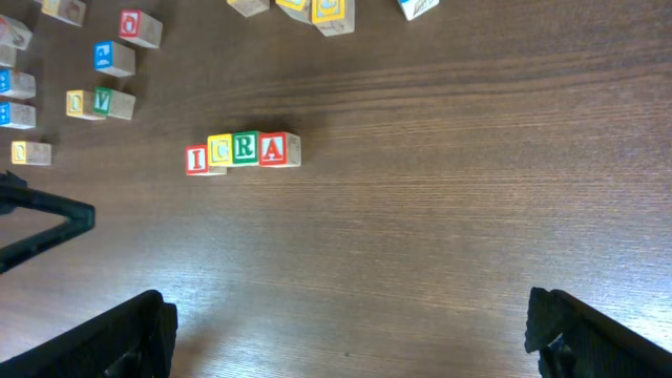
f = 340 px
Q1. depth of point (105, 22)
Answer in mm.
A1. 440mm.

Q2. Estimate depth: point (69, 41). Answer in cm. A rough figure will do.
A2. 47cm.

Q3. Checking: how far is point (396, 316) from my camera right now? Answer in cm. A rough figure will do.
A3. 31cm.

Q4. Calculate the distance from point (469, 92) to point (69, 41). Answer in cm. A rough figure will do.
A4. 53cm.

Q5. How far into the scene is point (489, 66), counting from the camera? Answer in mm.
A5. 279mm.

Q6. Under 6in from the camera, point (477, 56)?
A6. No.

